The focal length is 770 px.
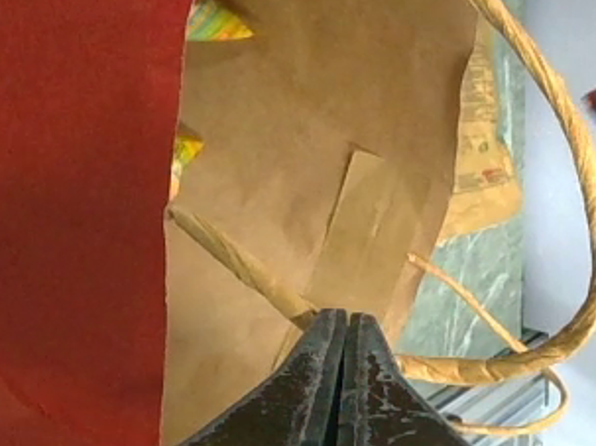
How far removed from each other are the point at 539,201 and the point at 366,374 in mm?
775

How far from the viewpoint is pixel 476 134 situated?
643 millimetres

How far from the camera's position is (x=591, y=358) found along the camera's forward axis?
84.5 cm

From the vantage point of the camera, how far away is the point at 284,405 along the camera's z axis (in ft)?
0.321

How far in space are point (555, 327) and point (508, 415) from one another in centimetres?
11.8

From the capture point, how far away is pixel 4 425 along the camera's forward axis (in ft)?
0.555

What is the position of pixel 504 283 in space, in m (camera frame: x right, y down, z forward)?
(0.218, 0.064, 0.793)

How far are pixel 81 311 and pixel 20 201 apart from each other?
2.6cm

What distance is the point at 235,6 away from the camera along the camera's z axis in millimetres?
347

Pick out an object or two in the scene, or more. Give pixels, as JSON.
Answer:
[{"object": "cord handle", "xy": [591, 152]}]

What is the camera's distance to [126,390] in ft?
0.523

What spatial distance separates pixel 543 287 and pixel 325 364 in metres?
0.799

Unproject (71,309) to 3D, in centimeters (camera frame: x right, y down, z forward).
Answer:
(-4.6, 1.8, 16.3)

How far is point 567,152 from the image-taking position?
2.638ft

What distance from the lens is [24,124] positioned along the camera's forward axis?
161 mm
